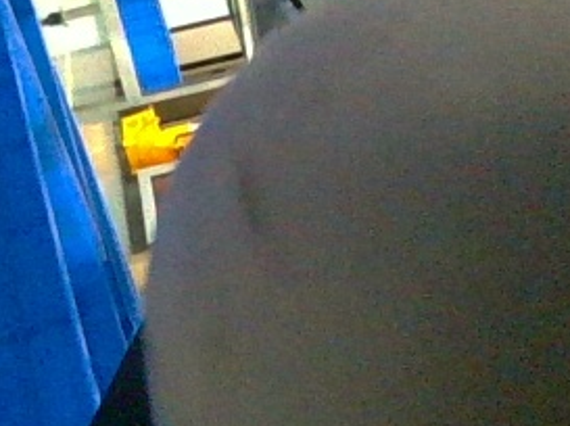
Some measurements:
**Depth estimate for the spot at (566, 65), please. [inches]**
I'd say 2.6 in.

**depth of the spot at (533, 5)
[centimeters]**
The spot at (533, 5) sits about 6.9 cm away.

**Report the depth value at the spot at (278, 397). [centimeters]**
7.0 cm from the camera.

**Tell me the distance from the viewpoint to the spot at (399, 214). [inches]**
Somewhere near 2.6 in.

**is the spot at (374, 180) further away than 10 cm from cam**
No.

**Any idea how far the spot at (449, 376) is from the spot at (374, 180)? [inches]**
I get 0.6 in.

